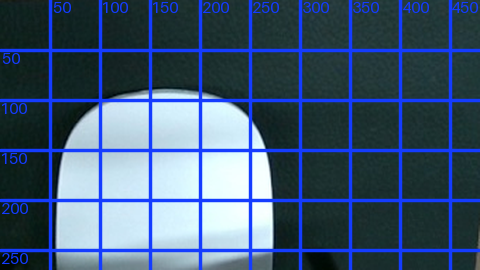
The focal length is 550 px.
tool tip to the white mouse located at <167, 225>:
1 in
